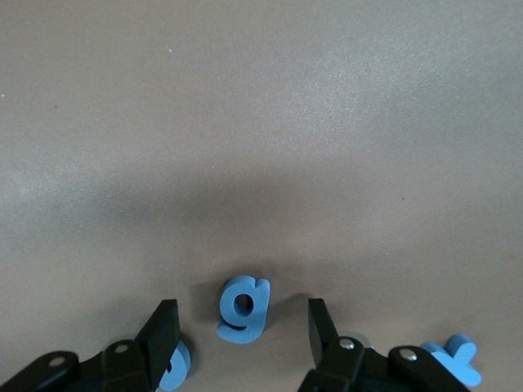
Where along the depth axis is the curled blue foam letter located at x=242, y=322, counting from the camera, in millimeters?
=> Roughly 156 mm from the viewpoint.
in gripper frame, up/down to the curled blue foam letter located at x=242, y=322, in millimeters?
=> You need 1 mm down.
